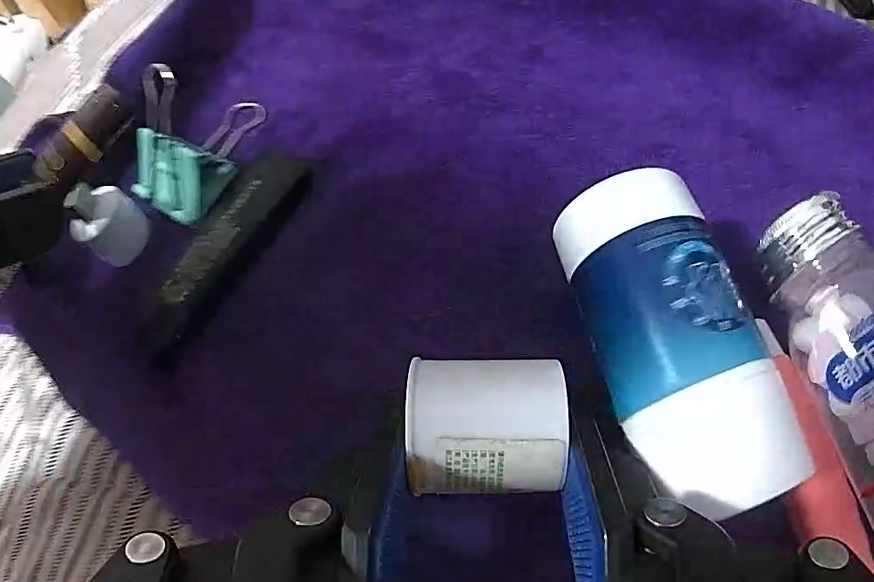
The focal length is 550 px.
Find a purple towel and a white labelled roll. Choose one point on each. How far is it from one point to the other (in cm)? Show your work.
Purple towel: pixel (459, 75), depth: about 18.4 cm
White labelled roll: pixel (488, 424), depth: about 10.0 cm
Difference across the image: about 9.8 cm
Depth difference = 18.4 - 10.0 = 8.4 cm
Distance = sqrt(difference across the image^2 + depth difference^2) = sqrt(9.8^2 + 8.4^2) = 12.9 cm
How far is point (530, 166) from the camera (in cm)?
16.2
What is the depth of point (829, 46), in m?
0.142
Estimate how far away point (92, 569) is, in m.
0.123
